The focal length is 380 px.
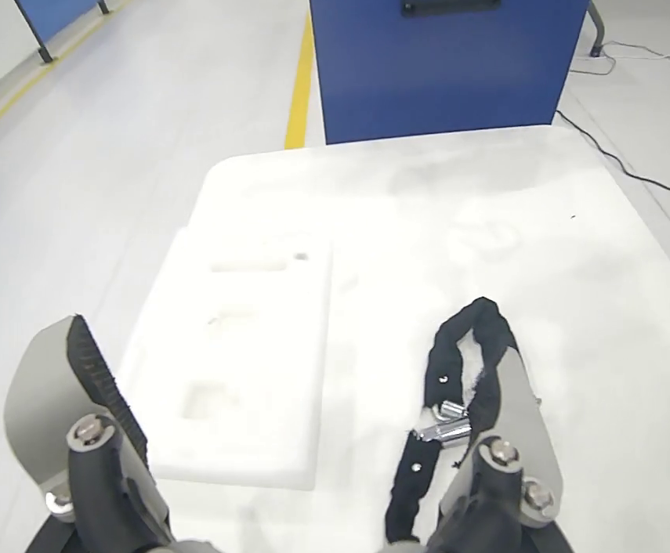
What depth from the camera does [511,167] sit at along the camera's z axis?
22.95 inches

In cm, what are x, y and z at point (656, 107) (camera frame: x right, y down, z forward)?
(146.8, -77.3, 184.0)

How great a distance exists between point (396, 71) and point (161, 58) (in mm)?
3040

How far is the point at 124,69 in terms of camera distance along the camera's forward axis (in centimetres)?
295.6

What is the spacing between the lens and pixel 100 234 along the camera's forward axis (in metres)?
1.61

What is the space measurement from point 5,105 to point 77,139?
53.19 inches

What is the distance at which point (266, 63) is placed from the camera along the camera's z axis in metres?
2.61

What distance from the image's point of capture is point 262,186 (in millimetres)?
619

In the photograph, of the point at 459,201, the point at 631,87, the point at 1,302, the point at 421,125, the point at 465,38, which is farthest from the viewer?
the point at 631,87

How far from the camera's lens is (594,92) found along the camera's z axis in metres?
1.96

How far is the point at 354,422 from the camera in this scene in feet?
1.10

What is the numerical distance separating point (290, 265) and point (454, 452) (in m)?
0.26

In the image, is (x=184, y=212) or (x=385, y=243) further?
(x=184, y=212)

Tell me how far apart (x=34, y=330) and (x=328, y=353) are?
4.700ft

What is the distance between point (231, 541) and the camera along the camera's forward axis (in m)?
0.27

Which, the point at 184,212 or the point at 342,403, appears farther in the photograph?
the point at 184,212

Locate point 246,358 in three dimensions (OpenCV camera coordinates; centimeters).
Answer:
(-8.6, 7.9, 35.6)

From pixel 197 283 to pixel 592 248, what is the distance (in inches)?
18.21

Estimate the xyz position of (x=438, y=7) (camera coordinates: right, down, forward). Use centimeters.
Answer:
(14.5, -37.9, 57.9)

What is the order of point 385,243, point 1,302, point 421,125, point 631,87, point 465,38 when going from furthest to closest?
1. point 631,87
2. point 1,302
3. point 421,125
4. point 465,38
5. point 385,243

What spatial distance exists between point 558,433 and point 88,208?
2054 millimetres

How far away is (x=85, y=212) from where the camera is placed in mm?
1733

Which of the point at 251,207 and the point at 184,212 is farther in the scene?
the point at 184,212
